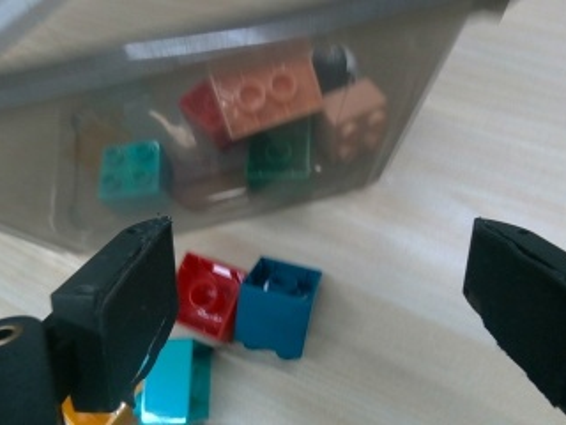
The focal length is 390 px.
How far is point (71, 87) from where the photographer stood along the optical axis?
86 mm

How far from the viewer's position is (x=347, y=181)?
196 mm

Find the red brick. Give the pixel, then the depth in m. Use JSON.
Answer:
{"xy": [207, 296], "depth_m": 0.179}

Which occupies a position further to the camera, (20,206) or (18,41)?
(18,41)

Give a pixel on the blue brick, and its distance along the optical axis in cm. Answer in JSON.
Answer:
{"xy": [278, 303], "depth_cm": 16.1}

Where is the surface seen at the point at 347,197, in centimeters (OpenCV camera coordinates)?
(3.6, -0.8, 21.2)

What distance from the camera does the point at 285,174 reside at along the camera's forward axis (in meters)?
0.172

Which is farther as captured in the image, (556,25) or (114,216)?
(556,25)

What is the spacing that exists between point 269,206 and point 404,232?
0.072 meters

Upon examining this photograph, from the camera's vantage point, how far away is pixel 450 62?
24.8cm

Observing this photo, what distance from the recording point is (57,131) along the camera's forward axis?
0.109m

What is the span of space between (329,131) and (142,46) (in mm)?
77

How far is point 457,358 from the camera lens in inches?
6.83

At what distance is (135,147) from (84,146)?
0.049 feet

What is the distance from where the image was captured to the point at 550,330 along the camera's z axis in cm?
6.9

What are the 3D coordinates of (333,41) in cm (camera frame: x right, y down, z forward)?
(1.2, -4.0, 8.9)

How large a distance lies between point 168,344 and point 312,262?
3.13 inches

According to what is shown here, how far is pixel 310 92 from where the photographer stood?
12.0 cm

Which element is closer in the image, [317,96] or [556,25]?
[317,96]
